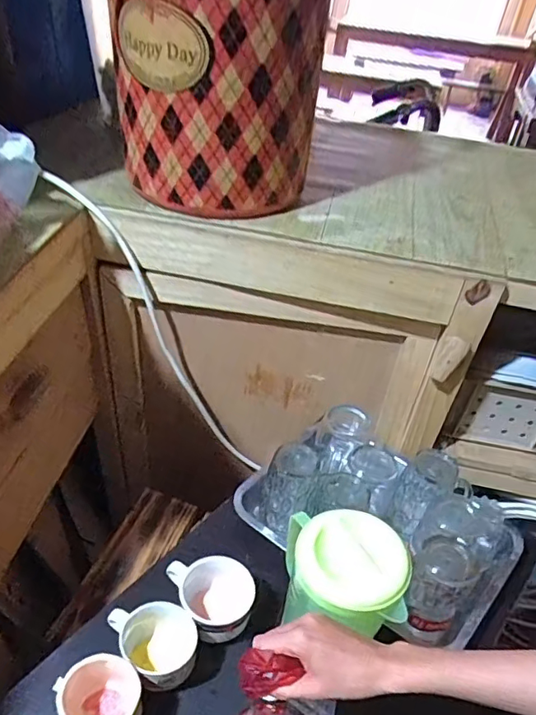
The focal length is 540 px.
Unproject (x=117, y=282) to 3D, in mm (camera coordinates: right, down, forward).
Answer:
(-237, -107, 879)

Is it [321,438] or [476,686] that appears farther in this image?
[321,438]

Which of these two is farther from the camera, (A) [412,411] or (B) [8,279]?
(A) [412,411]

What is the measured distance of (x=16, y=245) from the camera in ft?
2.317

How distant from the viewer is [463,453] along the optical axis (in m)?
0.960

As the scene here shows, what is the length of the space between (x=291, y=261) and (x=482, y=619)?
53.5 cm

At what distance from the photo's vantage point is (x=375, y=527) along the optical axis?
0.516 metres

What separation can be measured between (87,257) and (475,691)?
29.28 inches

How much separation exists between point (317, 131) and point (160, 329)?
1.722ft

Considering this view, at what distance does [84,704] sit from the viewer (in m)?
0.515

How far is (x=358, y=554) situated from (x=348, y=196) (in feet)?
2.072

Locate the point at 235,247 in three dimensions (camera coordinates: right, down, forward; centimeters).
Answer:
(-4.7, -14.6, 81.1)

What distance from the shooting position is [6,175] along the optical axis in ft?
2.300

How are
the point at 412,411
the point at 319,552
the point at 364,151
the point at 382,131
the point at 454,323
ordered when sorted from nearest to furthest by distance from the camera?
the point at 319,552 → the point at 454,323 → the point at 412,411 → the point at 364,151 → the point at 382,131

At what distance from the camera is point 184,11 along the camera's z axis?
712 millimetres

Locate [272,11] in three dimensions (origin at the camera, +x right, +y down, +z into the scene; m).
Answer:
(0.003, -0.392, 0.725)

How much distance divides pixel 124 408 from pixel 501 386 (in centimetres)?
66.0

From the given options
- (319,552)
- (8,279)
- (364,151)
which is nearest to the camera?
(319,552)

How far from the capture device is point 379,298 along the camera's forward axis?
0.801m

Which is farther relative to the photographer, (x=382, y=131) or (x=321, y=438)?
(x=382, y=131)

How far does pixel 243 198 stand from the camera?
32.08 inches

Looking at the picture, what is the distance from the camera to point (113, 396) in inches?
38.98

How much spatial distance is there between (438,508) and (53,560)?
631mm
